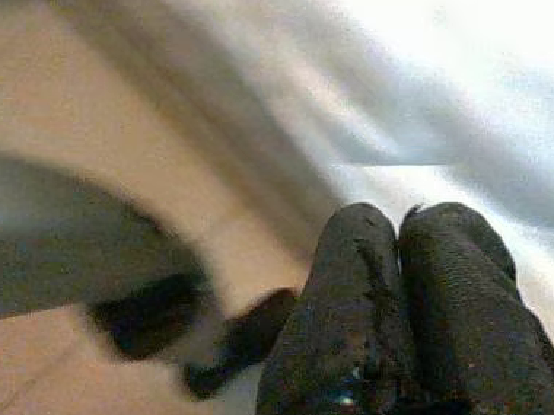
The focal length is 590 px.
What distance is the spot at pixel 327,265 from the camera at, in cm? Roughly 7.6 cm from the viewpoint.
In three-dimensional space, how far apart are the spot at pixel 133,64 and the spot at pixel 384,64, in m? ~0.781 m
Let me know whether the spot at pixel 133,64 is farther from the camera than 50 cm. Yes
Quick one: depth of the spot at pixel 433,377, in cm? It's 6.2 cm away.
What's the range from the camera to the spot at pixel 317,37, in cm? The depth is 23.9 cm.
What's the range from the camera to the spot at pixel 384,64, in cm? It's roughly 21.7 cm from the lens.
